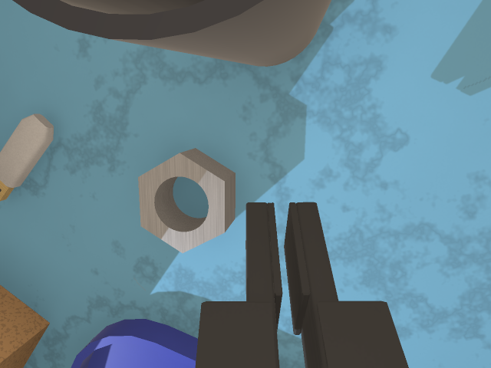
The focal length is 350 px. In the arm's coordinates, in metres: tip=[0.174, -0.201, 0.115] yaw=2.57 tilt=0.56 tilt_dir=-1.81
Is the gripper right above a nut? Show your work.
Nut: at (166, 210)
Spot straight below the gripper: (288, 195)
Gap right in the picture ≈ -0.055 m
Gap up in the picture ≈ -0.007 m
Picture right, in the arm's axes = (cos(yaw), sin(yaw)) = (cos(2.57), sin(2.57)) = (-0.841, 0.541)
Picture up, in the arm's axes = (-sin(yaw), cos(yaw)) = (-0.541, -0.841)
Move = gap right · picture right + gap up · picture up = -0.055 · (-0.841, 0.541) + (-0.007) · (-0.541, -0.841) = (0.050, -0.024) m
Target = tip + move = (0.174, -0.201) + (0.050, -0.024) = (0.224, -0.225) m
Length of the move = √(0.050² + (-0.024)²) = 0.055 m
Lined up (within 0.02 m)? 0.055 ≥ 0.02, so no
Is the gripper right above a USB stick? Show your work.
USB stick: at (23, 152)
Spot straight below the gripper: (288, 195)
Gap right in the picture ≈ -0.130 m
Gap up in the picture ≈ 0.017 m
Picture right, in the arm's axes = (cos(yaw), sin(yaw)) = (cos(2.57), sin(2.57)) = (-0.841, 0.541)
Picture up, in the arm's axes = (-sin(yaw), cos(yaw)) = (-0.541, -0.841)
Move = gap right · picture right + gap up · picture up = -0.130 · (-0.841, 0.541) + 0.017 · (-0.541, -0.841) = (0.100, -0.085) m
Target = tip + move = (0.174, -0.201) + (0.100, -0.085) = (0.274, -0.286) m
Length of the move = √(0.100² + (-0.085)²) = 0.131 m
Lined up (within 0.02 m)? 0.131 ≥ 0.02, so no
